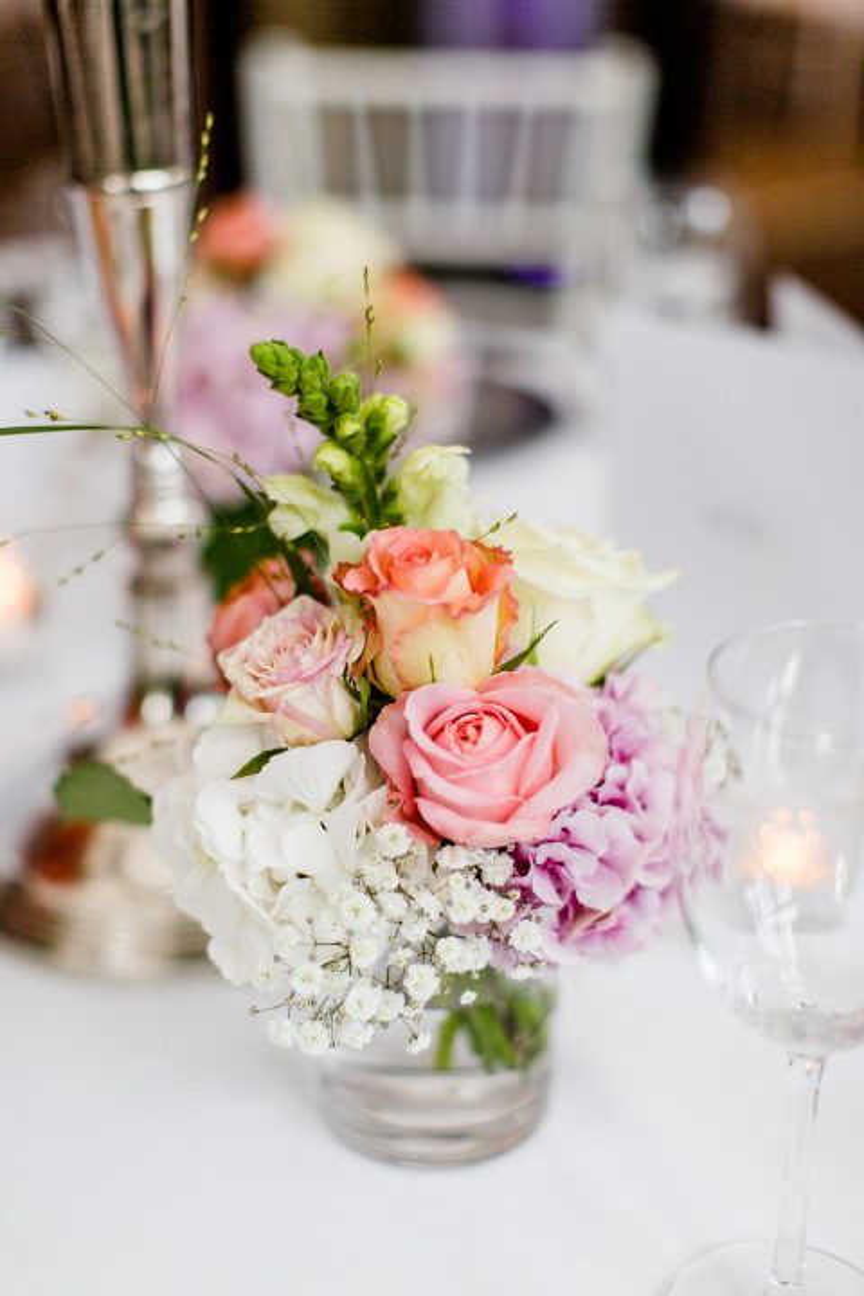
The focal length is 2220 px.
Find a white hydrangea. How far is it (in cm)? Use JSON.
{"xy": [328, 890], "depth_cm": 69.9}
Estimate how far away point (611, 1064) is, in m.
0.833
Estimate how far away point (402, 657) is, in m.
0.697
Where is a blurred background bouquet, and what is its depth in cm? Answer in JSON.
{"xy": [310, 310], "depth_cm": 132.8}
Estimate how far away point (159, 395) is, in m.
0.912
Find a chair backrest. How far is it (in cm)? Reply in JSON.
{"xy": [454, 144], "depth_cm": 230.7}
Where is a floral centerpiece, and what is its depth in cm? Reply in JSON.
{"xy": [413, 765], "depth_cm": 68.0}
